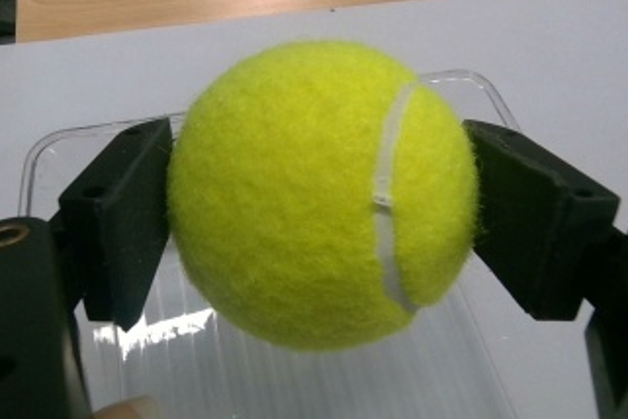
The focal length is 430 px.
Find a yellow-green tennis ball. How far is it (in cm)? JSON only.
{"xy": [323, 185], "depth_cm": 7.6}
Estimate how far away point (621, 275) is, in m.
0.07
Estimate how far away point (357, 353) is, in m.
0.17
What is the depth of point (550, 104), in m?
0.25
